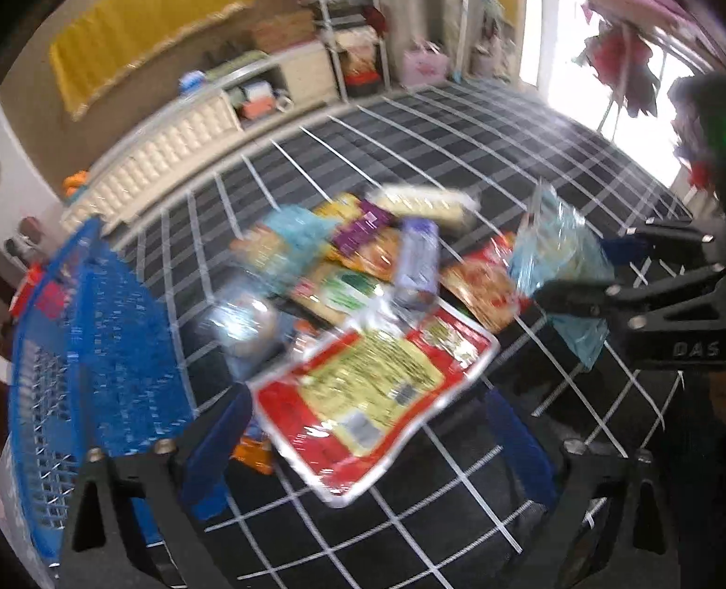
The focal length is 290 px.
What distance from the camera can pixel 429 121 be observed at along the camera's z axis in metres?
0.381

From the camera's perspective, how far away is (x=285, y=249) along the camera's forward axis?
22.5 centimetres

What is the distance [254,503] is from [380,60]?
6.193 feet

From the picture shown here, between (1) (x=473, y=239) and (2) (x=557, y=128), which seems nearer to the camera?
(1) (x=473, y=239)

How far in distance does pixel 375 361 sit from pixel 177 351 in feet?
0.668

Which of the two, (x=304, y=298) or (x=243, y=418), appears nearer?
(x=243, y=418)

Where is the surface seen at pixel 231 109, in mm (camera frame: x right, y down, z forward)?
(-673, -949, 1130)

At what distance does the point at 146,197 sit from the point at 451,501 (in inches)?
67.64

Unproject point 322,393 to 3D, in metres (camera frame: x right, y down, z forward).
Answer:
(-0.025, 0.061, 0.170)

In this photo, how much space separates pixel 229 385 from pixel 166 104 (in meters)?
1.790

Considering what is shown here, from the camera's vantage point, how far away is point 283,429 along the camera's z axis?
15.2 centimetres

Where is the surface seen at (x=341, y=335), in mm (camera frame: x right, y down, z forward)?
(-15, 29, 202)

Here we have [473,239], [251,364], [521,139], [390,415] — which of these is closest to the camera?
[390,415]

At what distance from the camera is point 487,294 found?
0.720ft

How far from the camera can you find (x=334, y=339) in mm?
200

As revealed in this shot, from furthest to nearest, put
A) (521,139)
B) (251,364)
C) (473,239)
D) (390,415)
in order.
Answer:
(521,139) → (473,239) → (251,364) → (390,415)

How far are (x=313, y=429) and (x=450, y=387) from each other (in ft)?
0.294

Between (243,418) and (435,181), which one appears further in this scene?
(435,181)

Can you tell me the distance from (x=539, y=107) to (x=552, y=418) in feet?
1.838

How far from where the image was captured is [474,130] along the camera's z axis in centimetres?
35.6

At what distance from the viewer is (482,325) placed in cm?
20.4

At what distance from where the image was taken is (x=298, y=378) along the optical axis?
176 mm

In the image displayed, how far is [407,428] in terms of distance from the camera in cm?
15.7
